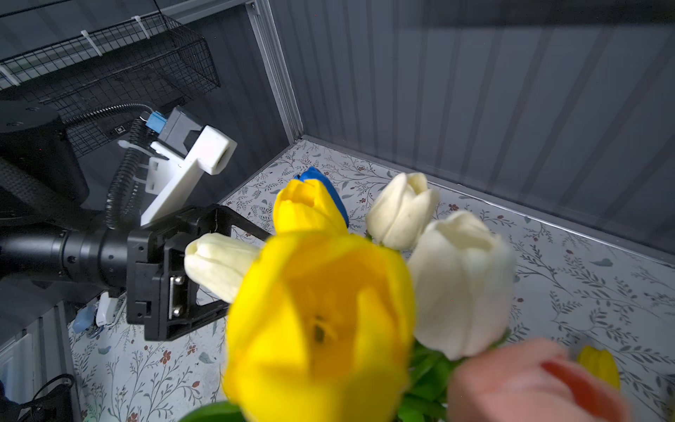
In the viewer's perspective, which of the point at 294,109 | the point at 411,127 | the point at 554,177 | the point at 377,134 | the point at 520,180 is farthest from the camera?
the point at 294,109

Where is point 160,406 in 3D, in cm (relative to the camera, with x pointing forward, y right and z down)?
(35.6, -25.1, 28.1)

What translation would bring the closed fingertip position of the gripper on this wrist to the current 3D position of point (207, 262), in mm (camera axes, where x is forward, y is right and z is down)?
(30, -64, -23)

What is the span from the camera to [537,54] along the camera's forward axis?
0.329 meters

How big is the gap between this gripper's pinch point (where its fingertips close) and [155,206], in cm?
15.9

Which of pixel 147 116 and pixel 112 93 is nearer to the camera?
pixel 147 116

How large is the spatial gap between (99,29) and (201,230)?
505mm

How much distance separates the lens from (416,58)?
1.436 feet

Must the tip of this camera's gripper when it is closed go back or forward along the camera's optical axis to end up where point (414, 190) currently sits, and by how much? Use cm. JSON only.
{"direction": "forward", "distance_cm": 3.1}

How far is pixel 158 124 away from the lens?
18.2 cm

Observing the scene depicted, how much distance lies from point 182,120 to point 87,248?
4.27 inches

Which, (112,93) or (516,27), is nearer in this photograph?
(516,27)

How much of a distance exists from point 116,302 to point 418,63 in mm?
739

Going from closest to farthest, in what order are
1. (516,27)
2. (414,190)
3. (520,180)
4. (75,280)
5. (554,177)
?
(414,190), (75,280), (516,27), (554,177), (520,180)

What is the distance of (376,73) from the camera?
0.508 meters

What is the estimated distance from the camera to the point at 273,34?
0.641m

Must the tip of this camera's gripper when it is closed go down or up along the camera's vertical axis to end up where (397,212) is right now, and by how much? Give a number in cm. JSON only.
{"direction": "up", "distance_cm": 4.8}

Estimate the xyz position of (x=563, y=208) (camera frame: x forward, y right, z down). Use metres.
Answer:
(0.411, 0.411, 0.003)

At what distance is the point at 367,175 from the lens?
0.598 meters

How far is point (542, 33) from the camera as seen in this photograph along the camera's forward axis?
31.5cm

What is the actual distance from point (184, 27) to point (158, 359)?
0.620 metres

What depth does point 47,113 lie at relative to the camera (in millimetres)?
153

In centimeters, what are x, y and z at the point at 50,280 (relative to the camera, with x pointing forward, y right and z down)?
(17.4, -20.3, 5.1)

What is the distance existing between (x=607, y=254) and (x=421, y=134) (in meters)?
0.344

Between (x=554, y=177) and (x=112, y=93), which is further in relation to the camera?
(x=112, y=93)

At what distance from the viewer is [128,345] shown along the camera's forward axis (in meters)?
0.433

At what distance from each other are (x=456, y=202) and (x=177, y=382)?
0.577 meters
